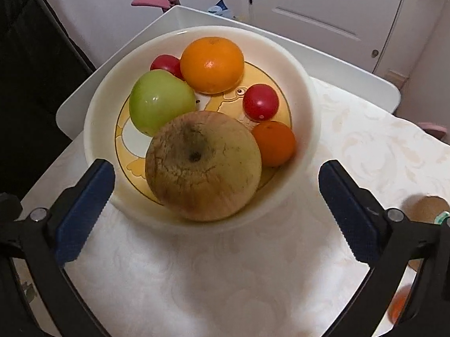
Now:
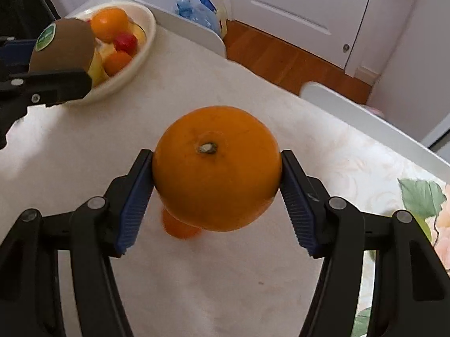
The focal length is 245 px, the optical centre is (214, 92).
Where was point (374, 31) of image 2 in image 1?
[404, 35]
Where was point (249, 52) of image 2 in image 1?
hidden
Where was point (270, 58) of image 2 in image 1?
hidden
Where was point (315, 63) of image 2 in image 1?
hidden
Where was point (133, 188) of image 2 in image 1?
on the gripper
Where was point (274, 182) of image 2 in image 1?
on the gripper
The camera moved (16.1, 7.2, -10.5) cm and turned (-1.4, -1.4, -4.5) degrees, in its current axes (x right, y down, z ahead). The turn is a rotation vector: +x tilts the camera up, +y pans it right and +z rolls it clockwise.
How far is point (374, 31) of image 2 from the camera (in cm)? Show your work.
Match in image 1: (404, 35)
Lens distortion: too large to triangulate
Estimated depth ~ 89.6 cm
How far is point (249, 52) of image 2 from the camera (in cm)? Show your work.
Match in image 1: hidden, so can't triangulate
Estimated depth ~ 131.7 cm
